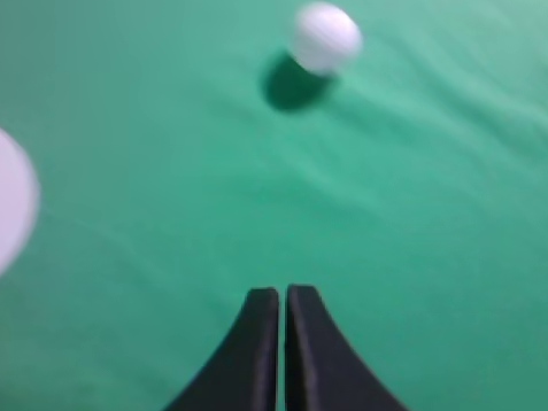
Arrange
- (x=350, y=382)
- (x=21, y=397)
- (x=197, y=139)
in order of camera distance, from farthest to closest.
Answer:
(x=197, y=139)
(x=21, y=397)
(x=350, y=382)

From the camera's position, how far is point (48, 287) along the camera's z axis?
28.0cm

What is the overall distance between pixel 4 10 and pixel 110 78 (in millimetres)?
80

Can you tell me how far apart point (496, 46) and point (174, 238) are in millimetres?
224

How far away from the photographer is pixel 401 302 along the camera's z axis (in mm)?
285

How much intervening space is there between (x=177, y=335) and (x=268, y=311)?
0.18m

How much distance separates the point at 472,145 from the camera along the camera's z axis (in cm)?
31.7

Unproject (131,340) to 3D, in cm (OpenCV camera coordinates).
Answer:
(-6.8, 6.4, 27.4)

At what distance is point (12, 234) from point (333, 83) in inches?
7.54

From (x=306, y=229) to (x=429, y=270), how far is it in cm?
6.6

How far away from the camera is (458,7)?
13.77 inches

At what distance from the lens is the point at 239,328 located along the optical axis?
9.7 centimetres

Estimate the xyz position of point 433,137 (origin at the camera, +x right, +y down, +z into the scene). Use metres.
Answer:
(0.090, -0.039, 0.318)

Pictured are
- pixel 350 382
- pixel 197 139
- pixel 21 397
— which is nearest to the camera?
pixel 350 382

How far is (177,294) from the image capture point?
0.28 m

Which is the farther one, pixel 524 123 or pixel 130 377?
pixel 524 123

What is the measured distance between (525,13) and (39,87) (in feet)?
0.97

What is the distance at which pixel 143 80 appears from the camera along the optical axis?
0.32m

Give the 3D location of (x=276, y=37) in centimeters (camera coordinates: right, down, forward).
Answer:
(0.1, -10.2, 33.8)

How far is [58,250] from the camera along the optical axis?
0.29 meters

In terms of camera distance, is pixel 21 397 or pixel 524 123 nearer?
pixel 21 397

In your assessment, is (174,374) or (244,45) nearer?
(174,374)

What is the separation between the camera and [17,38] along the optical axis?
12.97 inches
